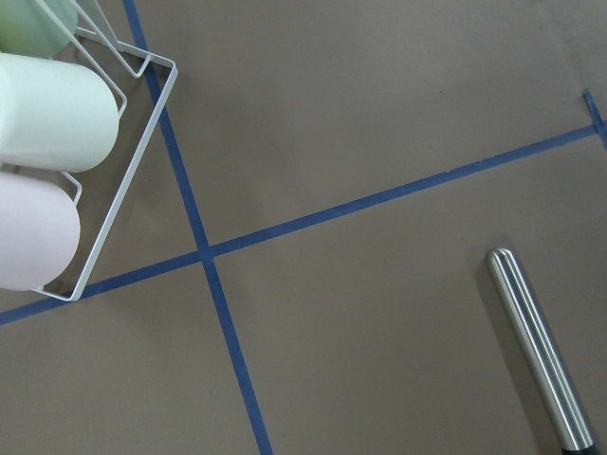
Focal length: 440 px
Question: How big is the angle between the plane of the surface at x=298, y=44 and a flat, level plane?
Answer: 0 degrees.

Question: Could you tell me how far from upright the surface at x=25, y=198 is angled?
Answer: 16 degrees.

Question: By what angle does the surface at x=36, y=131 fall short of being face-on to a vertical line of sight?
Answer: 79 degrees.

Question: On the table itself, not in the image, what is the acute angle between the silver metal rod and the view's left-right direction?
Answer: 70 degrees.

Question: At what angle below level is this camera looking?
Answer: 79 degrees.

